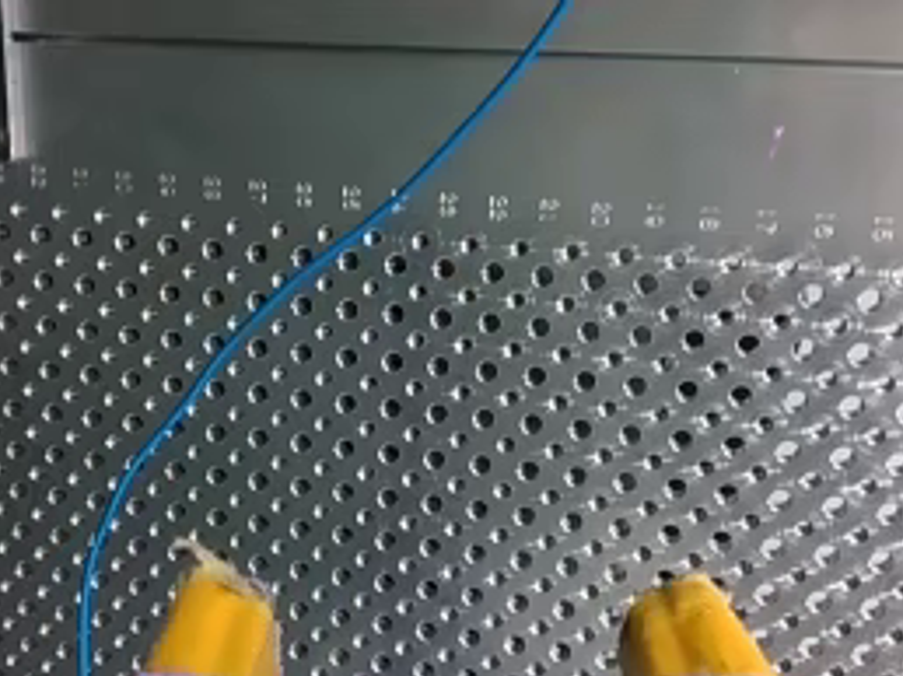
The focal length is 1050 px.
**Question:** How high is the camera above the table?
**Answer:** 41.1 cm

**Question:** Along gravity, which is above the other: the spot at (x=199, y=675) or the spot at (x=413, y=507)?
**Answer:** the spot at (x=199, y=675)

